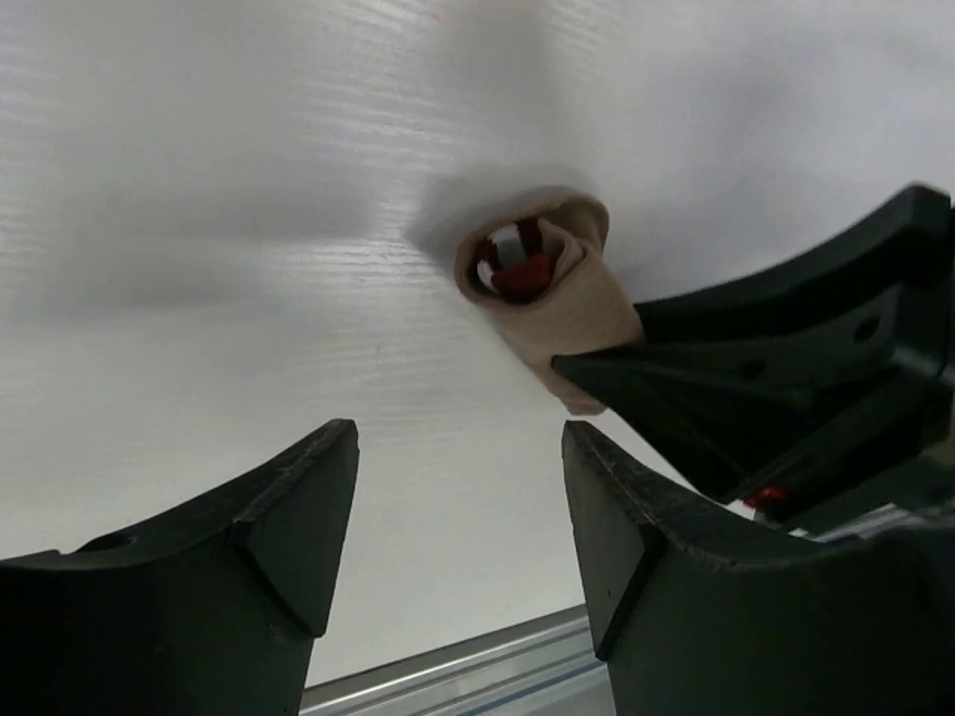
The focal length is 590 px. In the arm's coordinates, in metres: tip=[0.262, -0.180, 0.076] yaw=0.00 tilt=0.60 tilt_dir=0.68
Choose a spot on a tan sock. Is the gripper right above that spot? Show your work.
Tan sock: pixel (582, 313)
Going straight down, the gripper lands at: (372, 325)
Gap right in the image ≈ 0.056 m
Gap up in the image ≈ 0.011 m
Image right, in the arm's axes = (cos(yaw), sin(yaw)) = (cos(0.00), sin(0.00)) = (1.000, 0.000)
Image up, in the arm's axes = (-sin(yaw), cos(yaw)) = (0.000, 1.000)
Move = gap right · image right + gap up · image up = 0.056 · (1.000, 0.000) + 0.011 · (0.000, 1.000) = (0.056, 0.011) m
Goal = tip + move = (0.262, -0.180) + (0.056, 0.011) = (0.318, -0.169) m
Length of the move = √(0.056² + 0.011²) = 0.057 m
Lined up (within 0.02 m)? 0.057 ≥ 0.02, so no
